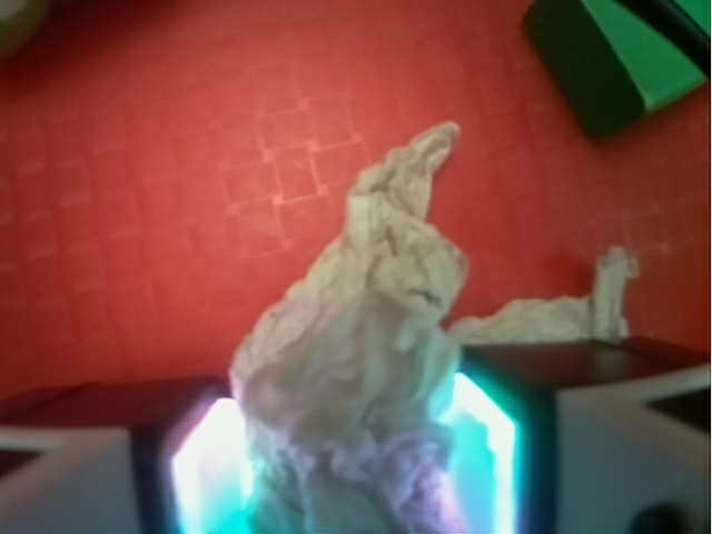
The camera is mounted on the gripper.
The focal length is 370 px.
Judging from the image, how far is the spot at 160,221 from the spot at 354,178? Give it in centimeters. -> Approx. 3.6 centimeters.
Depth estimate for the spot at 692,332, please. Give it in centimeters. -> Approx. 7.0 centimeters.
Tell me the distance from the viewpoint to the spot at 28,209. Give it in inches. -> Approx. 2.5 inches.
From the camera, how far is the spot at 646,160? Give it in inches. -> Approx. 2.8 inches.
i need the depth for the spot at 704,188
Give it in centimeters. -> Approx. 7.1 centimeters.
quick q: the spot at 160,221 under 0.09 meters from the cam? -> Yes.
